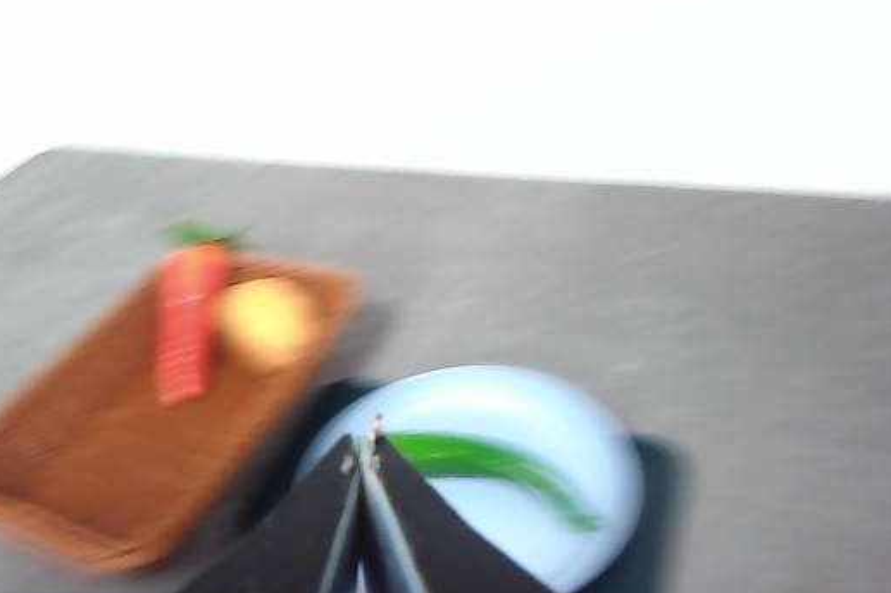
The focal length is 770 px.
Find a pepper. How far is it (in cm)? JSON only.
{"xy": [493, 462], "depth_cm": 49.2}
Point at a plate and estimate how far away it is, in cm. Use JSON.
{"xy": [583, 488], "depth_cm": 48.3}
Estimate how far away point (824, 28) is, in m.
0.616
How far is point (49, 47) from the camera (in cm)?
94.7
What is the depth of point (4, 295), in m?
0.789
